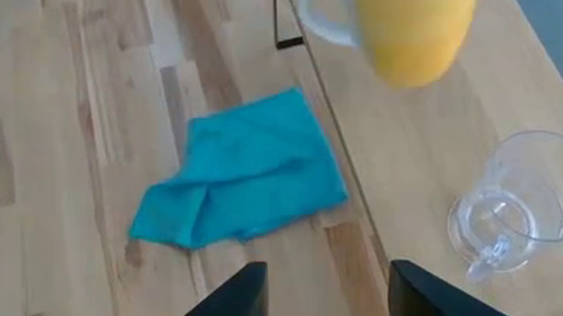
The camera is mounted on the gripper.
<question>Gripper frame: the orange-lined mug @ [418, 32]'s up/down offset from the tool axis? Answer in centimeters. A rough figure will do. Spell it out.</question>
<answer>Up by four centimetres.</answer>
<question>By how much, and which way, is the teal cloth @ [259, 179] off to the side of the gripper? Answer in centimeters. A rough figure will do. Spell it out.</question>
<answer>Left by four centimetres.</answer>
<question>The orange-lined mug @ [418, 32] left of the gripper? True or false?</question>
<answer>False.</answer>
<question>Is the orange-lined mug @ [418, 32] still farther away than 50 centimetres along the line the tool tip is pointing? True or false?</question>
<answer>False.</answer>
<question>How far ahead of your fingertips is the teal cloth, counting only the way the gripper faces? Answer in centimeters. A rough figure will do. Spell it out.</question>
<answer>Forty-one centimetres.</answer>
